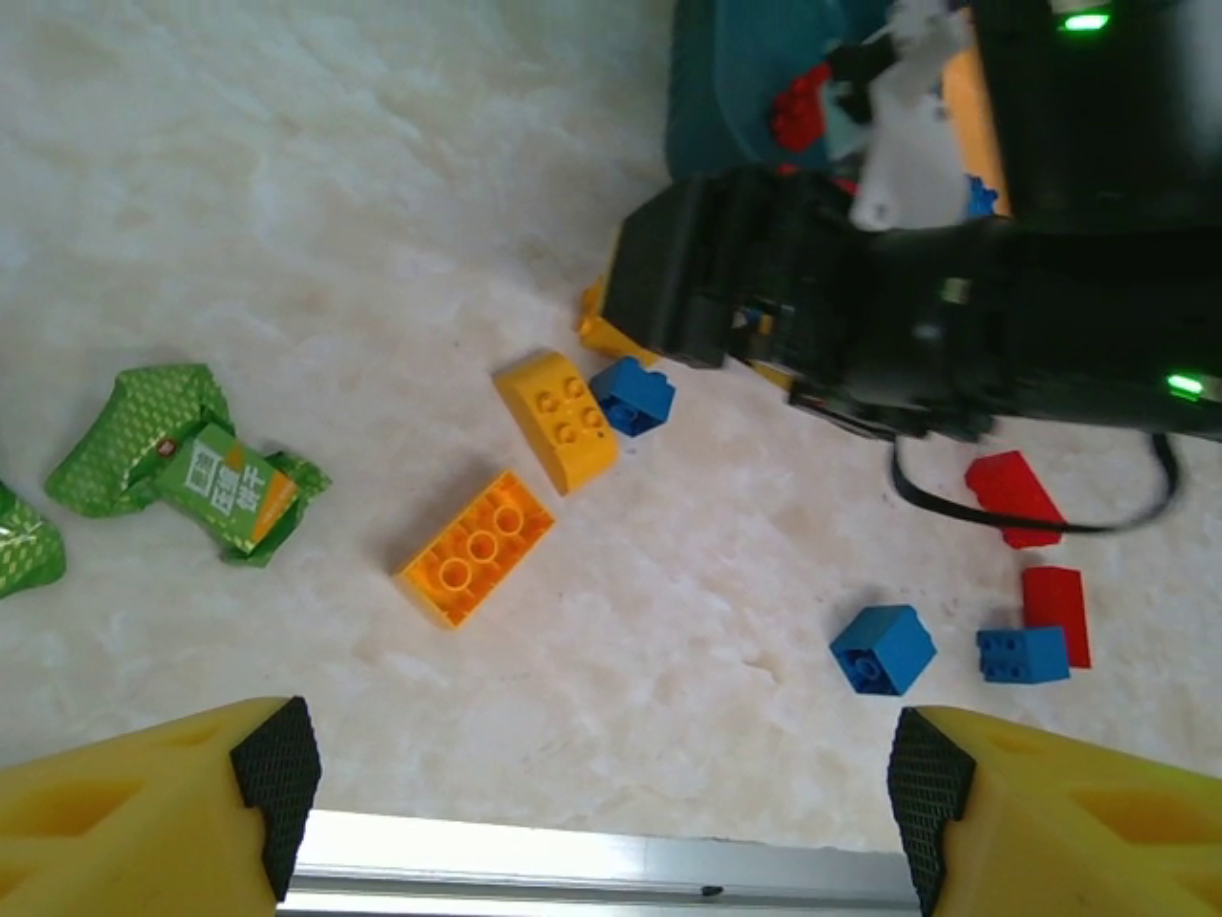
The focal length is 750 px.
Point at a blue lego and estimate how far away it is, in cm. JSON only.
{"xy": [884, 648], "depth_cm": 38.6}
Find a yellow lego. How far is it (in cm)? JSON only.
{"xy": [493, 533], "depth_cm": 31.1}
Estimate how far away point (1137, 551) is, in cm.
57.3
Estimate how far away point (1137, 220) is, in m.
0.158
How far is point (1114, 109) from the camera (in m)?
0.149
